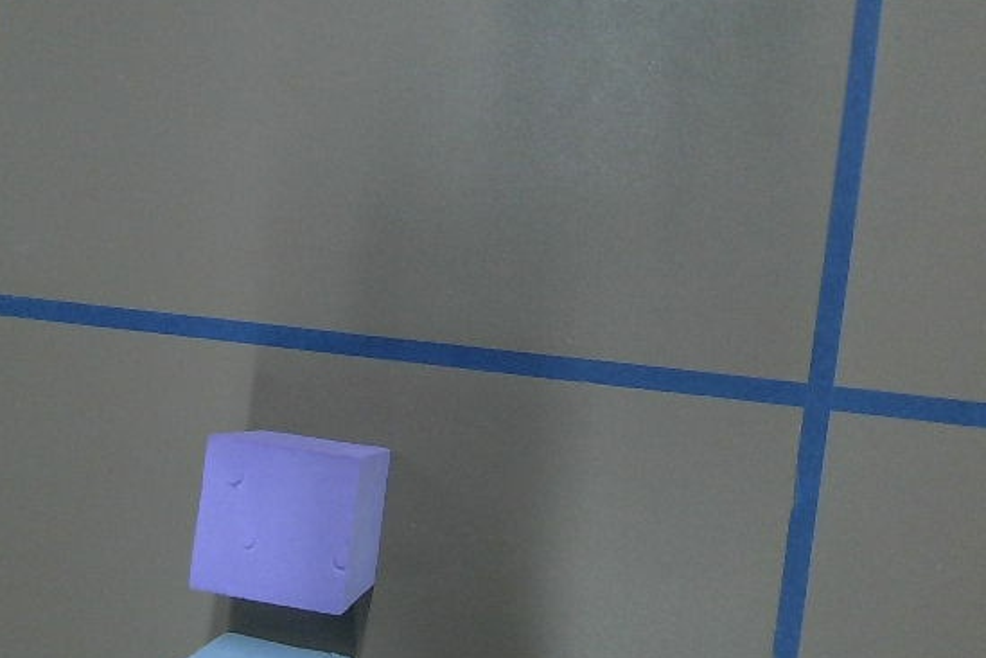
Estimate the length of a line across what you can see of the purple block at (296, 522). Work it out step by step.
Actual size: about 7.7 cm
Opposite edges: (199, 509), (380, 534)
Size in the image = sqrt((380 - 199)^2 + (534 - 509)^2) = 183 px
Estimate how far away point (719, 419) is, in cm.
34.7
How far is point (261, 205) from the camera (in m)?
0.379
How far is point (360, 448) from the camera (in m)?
0.355
